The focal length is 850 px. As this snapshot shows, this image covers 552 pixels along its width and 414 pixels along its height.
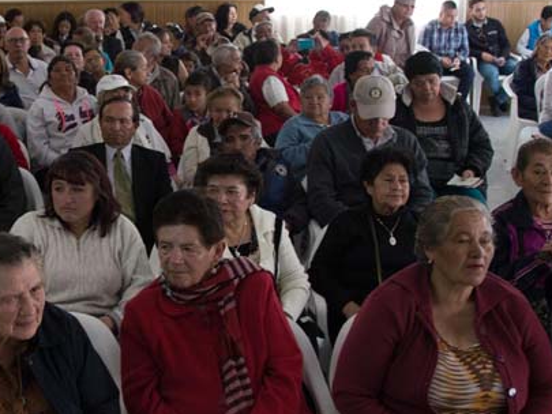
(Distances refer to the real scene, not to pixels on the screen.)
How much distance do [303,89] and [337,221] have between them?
1420mm

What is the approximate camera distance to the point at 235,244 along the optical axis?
2.68 metres

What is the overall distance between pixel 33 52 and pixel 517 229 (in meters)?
5.39

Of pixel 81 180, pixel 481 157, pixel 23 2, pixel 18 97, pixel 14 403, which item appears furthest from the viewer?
pixel 23 2

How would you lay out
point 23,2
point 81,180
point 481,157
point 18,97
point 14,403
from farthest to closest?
point 23,2 → point 18,97 → point 481,157 → point 81,180 → point 14,403

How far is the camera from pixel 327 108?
4119mm

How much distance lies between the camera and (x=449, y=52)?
8723 millimetres

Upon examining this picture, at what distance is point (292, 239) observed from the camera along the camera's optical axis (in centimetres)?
352

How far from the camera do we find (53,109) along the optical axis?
4408mm

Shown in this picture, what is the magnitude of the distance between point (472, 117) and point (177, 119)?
1635mm

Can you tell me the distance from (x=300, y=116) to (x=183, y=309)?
2.28 meters

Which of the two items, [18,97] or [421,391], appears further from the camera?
[18,97]

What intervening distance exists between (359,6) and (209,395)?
10.8 meters

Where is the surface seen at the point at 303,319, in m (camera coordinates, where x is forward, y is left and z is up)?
(2.72, -0.09, -0.36)

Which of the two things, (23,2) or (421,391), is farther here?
(23,2)

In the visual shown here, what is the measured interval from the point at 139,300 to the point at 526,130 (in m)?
4.72

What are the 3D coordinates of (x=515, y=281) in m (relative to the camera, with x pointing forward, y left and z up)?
(2.65, -0.73, -0.23)

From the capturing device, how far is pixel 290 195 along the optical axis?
3567 mm

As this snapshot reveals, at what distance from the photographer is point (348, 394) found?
79.1 inches

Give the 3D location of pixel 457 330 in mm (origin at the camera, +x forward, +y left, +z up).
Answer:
(2040, -426, -291)

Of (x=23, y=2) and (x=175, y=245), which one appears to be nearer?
(x=175, y=245)

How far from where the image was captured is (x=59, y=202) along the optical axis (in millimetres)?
2575

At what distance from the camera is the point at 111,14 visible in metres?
8.75
